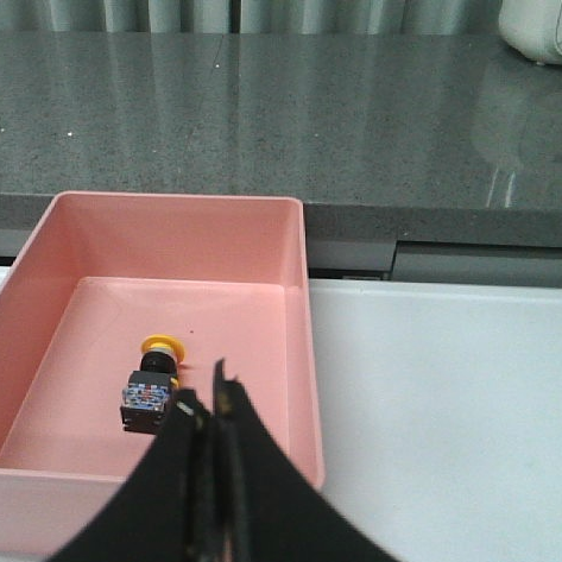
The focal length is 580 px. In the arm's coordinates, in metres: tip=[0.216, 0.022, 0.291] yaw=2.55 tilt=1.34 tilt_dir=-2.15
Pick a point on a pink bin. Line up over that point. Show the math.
Pink bin: pixel (17, 446)
Spot straight below the gripper: below the picture
Error right in the picture ~ -0.158 m
Error up in the picture ~ 0.220 m
Picture right, in the arm's axes = (cos(yaw), sin(yaw)) = (cos(2.55), sin(2.55)) = (-0.830, 0.558)
Picture up, in the arm's axes = (-sin(yaw), cos(yaw)) = (-0.558, -0.830)
Move = error right * picture right + error up * picture up = -0.158 * (-0.830, 0.558) + 0.220 * (-0.558, -0.830) = (0.008, -0.271) m
Target = tip + move = (0.216, 0.022) + (0.008, -0.271) = (0.224, -0.249) m
Distance to move = sqrt(0.008**2 + (-0.271)**2) = 0.271 m
Lined up already (within 0.02 m)? 0.271 >= 0.02, so no
